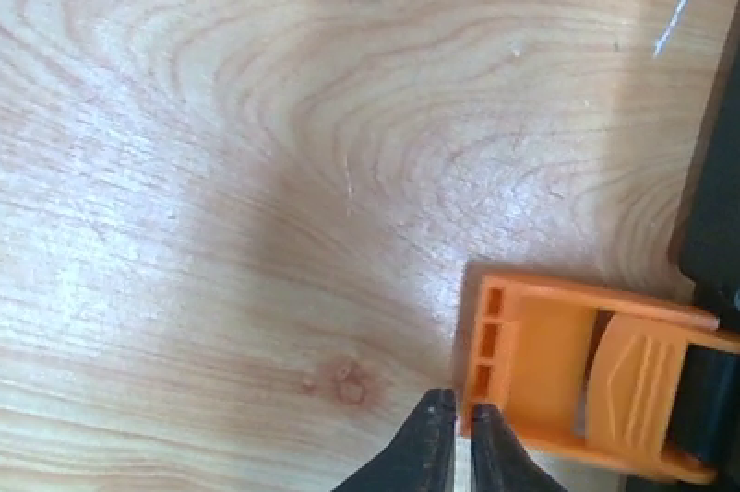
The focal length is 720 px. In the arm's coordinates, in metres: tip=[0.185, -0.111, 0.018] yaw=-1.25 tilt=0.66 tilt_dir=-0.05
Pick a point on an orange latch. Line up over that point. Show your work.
Orange latch: at (589, 402)
Where the gripper would land: (446, 397)
Error right in the image ≈ 0.027 m
Error up in the image ≈ 0.004 m
Image right, in the arm's axes = (cos(yaw), sin(yaw)) = (cos(-1.25), sin(-1.25)) = (0.315, -0.949)
Image up, in the arm's axes = (-sin(yaw), cos(yaw)) = (0.949, 0.315)
Move = error right * image right + error up * image up = 0.027 * (0.315, -0.949) + 0.004 * (0.949, 0.315) = (0.012, -0.024) m
Target = tip + move = (0.185, -0.111) + (0.012, -0.024) = (0.197, -0.135) m
Distance to move = sqrt(0.012^2 + (-0.024)^2) = 0.027 m
Lined up to begin with (within 0.02 m)? 0.027 >= 0.02, so no
